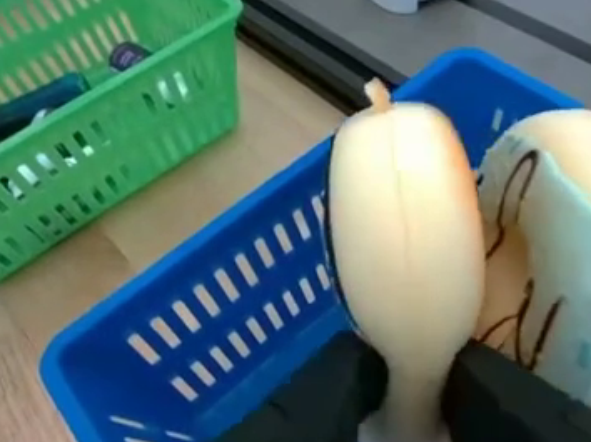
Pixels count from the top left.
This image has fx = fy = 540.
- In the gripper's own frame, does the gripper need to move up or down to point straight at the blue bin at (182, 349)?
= down
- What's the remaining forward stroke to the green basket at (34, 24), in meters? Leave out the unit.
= 0.171
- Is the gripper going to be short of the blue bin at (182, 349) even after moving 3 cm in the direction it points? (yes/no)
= yes
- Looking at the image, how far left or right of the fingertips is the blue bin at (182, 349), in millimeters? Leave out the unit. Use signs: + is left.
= 59
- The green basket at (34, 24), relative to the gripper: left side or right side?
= left
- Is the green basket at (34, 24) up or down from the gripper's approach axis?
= up
